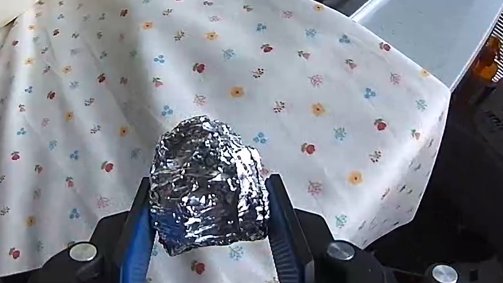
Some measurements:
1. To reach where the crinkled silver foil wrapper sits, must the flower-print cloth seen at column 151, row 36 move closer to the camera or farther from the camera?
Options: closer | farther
closer
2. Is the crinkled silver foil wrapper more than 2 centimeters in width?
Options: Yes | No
Yes
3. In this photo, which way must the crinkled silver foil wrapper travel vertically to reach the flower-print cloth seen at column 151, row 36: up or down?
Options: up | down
up
